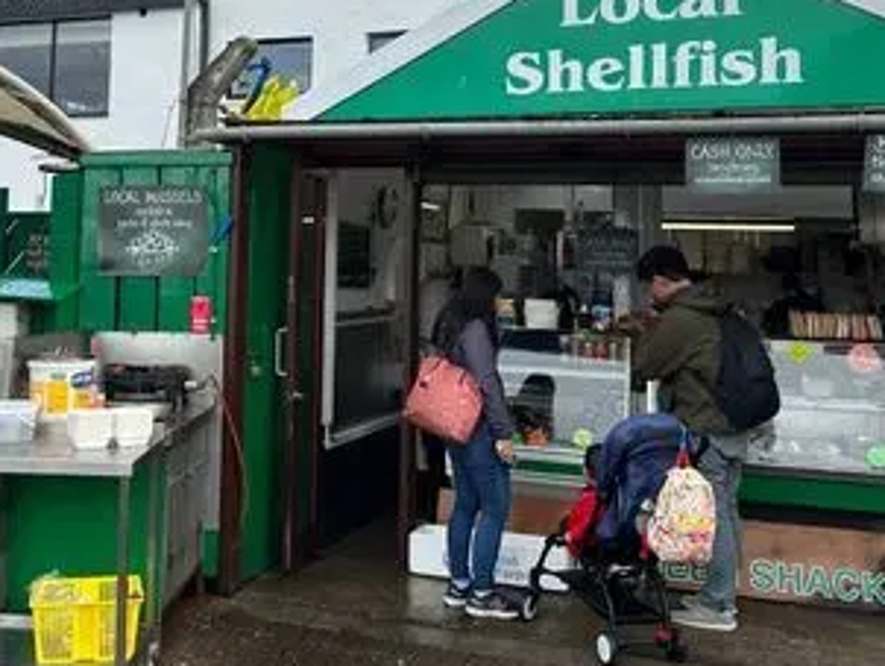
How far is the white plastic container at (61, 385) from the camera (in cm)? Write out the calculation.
Opposite edges: (27, 388), (101, 388)
Real size ≈ 30.0 cm
Size in pixels = 101 - 27 = 74 px
Focal length ≈ 1190 px
Depth = focal length × real size / size in pixels = 1190 × 30.0 / 74 = 482.4 cm
